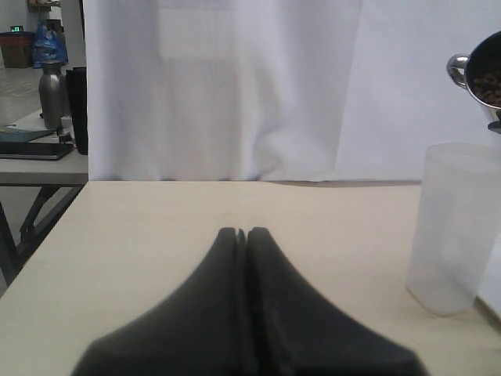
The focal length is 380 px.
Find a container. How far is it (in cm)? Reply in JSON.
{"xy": [456, 228], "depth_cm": 35.1}
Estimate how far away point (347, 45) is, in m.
0.59
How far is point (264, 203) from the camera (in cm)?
60.7
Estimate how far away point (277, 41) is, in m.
0.58
